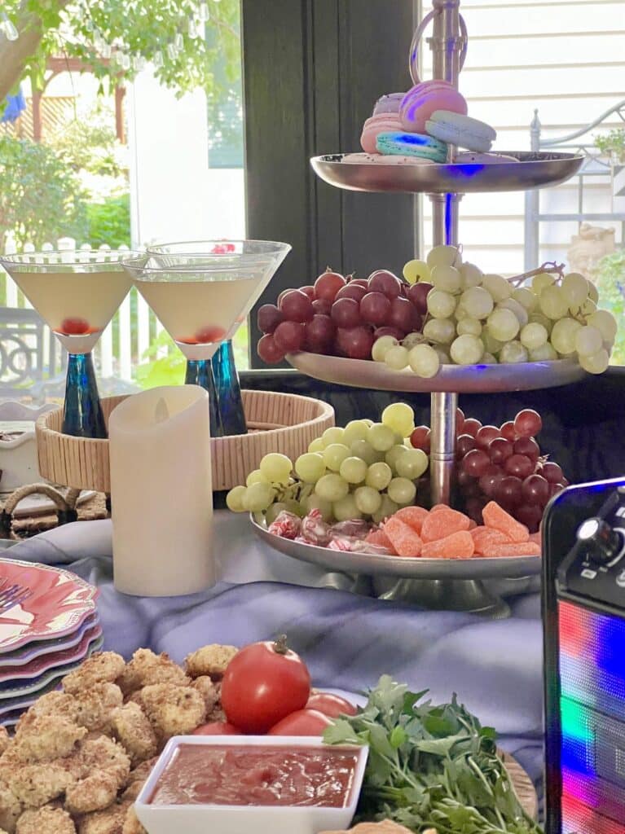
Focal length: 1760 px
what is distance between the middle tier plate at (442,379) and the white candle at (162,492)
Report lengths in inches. About 10.0 inches
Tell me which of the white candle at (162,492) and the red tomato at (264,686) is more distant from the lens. The white candle
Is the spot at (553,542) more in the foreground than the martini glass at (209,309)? Yes
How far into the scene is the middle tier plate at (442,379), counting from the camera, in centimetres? About 138.9 centimetres
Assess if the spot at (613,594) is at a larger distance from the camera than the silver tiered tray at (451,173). No
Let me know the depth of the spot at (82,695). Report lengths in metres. About 1.161 metres
